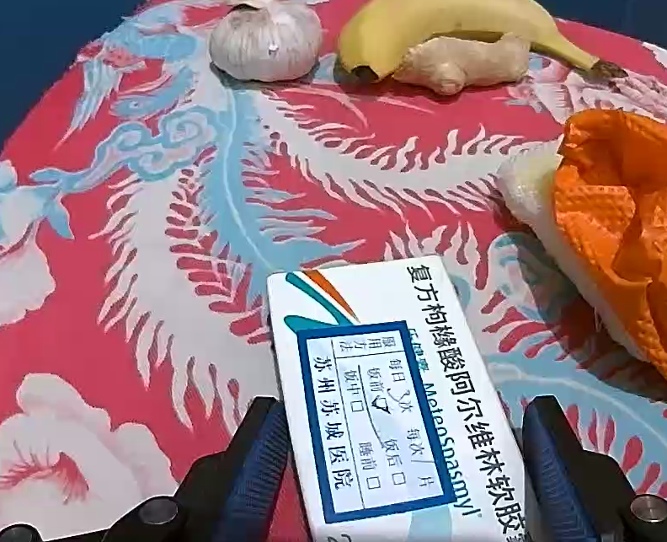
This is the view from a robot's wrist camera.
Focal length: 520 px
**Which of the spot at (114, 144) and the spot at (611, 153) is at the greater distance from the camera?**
the spot at (114, 144)

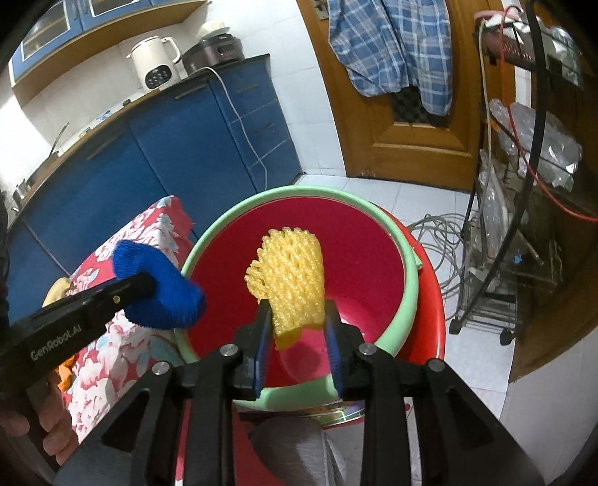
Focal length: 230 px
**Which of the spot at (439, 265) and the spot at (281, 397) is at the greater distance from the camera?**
the spot at (439, 265)

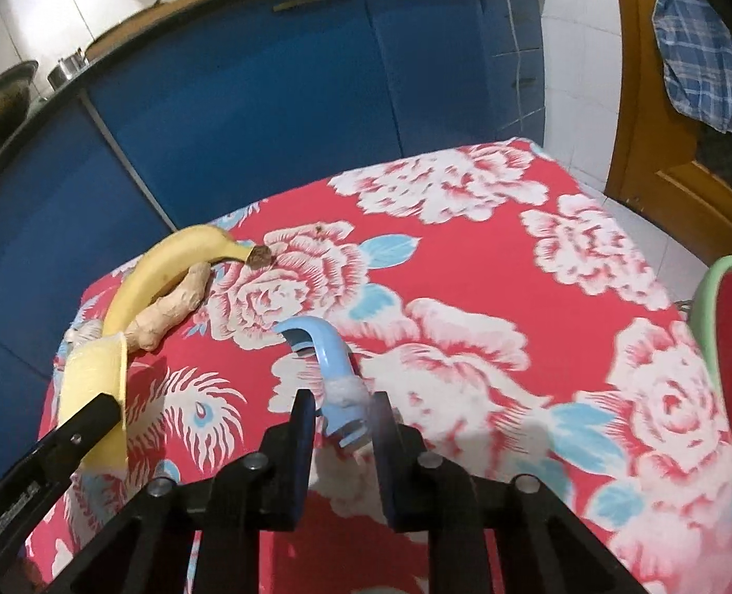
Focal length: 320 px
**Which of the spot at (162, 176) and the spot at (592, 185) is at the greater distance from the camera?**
the spot at (592, 185)

